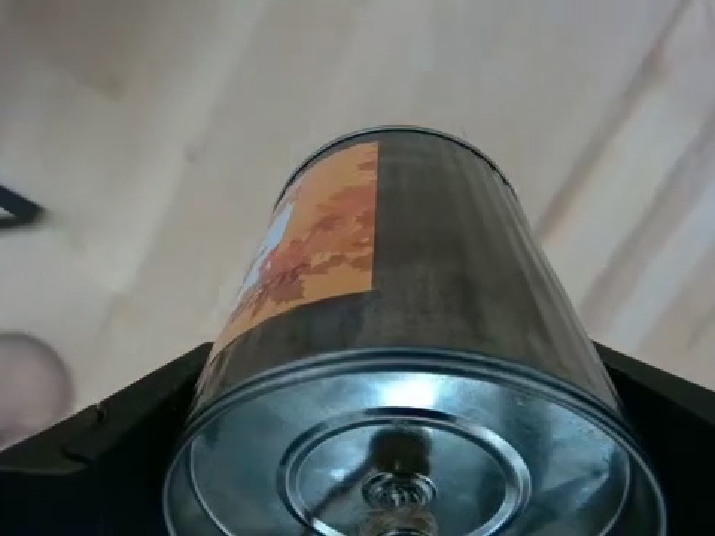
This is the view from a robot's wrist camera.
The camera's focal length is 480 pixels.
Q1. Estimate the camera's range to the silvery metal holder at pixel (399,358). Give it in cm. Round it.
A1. 6 centimeters

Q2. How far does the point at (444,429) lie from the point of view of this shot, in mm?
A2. 66 millimeters

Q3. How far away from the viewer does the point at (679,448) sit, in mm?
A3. 72 millimeters

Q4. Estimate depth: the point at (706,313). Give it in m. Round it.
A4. 0.29 meters

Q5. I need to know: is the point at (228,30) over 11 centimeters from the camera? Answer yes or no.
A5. yes

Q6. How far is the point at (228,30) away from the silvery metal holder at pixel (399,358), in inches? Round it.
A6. 10 inches

